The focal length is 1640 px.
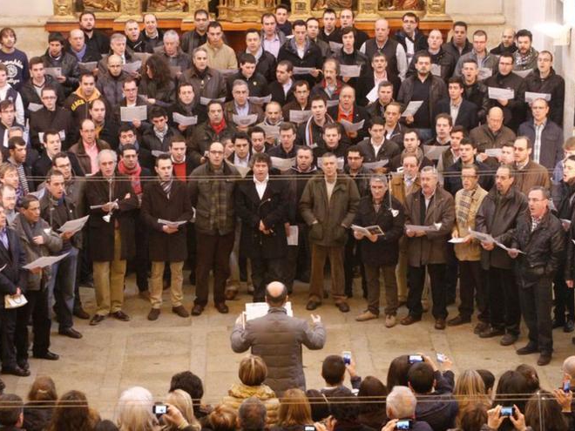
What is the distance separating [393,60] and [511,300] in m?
4.76

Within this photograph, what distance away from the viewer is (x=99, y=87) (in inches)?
754

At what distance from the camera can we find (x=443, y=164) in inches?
692

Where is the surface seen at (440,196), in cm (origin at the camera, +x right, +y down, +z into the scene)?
(154, -19, 1657)

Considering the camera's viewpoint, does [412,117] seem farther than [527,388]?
Yes

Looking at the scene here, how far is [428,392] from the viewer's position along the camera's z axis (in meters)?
11.7

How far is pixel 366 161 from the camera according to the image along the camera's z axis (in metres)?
17.5

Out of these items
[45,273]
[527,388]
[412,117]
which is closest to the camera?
[527,388]

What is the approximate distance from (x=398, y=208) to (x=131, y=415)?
6.23 m

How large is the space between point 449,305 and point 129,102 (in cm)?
429

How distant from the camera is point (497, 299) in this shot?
54.2 feet

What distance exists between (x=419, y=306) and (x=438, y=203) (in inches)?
45.6

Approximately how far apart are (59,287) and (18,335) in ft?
3.31

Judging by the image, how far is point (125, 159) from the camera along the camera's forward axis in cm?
1690

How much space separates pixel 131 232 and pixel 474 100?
4.54 metres

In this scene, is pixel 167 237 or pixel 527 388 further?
pixel 167 237

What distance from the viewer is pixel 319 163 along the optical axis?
17.4m

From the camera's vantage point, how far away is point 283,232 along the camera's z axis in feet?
56.3

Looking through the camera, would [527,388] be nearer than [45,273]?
Yes

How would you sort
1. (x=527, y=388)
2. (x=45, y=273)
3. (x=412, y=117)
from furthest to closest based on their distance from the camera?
(x=412, y=117) > (x=45, y=273) > (x=527, y=388)

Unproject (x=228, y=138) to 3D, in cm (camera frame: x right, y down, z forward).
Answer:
(-64, -84, 1782)

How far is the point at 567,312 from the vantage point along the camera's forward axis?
16.9 meters

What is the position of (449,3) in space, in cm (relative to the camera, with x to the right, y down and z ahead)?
(230, -301, 2326)
